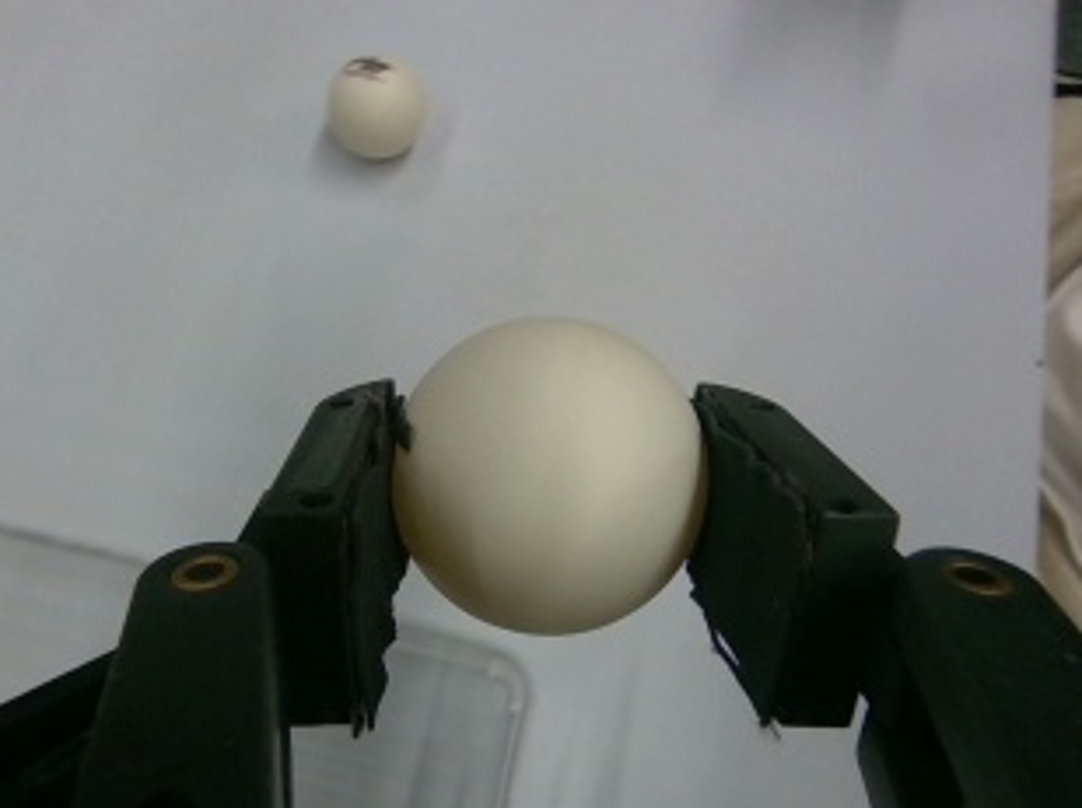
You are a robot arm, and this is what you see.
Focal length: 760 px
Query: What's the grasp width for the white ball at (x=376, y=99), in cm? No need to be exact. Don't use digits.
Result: four centimetres
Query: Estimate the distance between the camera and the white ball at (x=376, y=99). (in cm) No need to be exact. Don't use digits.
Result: thirty centimetres
